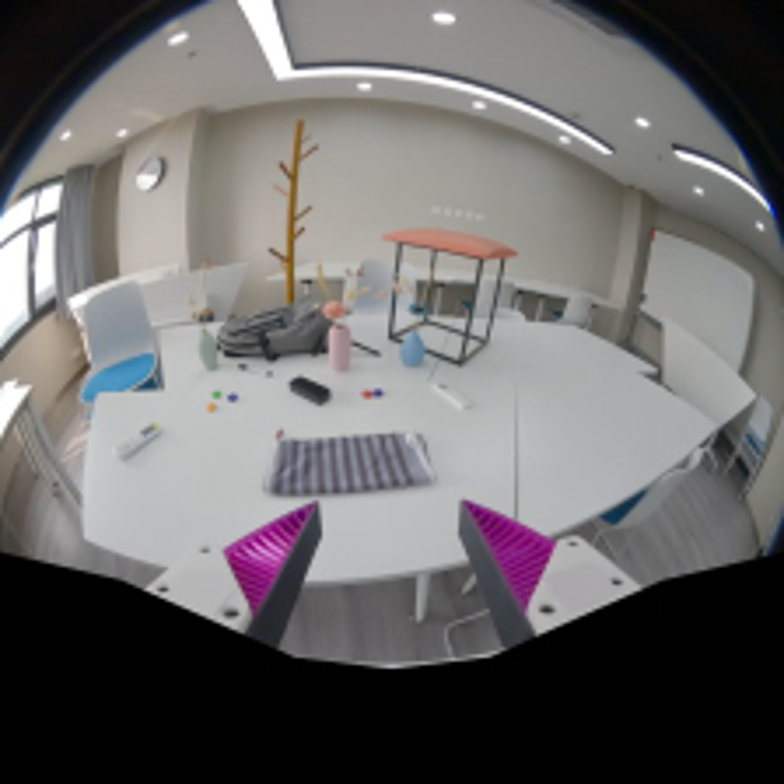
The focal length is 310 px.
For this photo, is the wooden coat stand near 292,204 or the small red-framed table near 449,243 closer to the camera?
the small red-framed table
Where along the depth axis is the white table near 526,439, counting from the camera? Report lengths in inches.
31.3in
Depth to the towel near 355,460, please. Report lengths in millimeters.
670mm
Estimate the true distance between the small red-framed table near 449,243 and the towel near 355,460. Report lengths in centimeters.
72.9cm
